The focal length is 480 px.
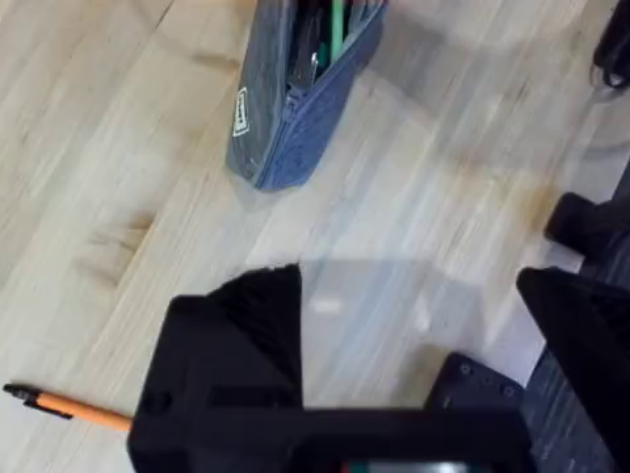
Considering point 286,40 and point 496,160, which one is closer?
point 286,40

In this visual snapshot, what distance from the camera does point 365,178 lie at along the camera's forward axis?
17.21 inches

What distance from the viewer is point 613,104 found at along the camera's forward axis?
45.0 cm

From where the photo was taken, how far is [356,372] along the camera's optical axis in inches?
16.34

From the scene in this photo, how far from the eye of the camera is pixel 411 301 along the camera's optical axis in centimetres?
42.4

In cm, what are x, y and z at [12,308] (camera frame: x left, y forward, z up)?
(26.9, 41.7, -6.4)

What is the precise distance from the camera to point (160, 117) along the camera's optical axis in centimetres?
44.1

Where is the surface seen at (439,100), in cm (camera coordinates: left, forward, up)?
(-11.5, 44.8, 12.6)

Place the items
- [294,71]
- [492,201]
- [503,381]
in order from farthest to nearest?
[492,201]
[503,381]
[294,71]

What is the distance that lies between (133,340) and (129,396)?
0.154 feet

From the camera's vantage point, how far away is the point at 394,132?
44.3cm

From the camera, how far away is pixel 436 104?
44.7 centimetres

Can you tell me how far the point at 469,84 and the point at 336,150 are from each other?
5.45 inches

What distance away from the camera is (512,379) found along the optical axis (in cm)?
41.4

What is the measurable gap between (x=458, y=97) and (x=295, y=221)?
190 mm

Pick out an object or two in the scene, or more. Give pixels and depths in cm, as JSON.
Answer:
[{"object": "orange pen", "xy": [70, 407], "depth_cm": 40.1}]

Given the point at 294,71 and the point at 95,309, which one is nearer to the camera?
the point at 294,71

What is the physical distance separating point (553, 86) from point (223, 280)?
1.155ft
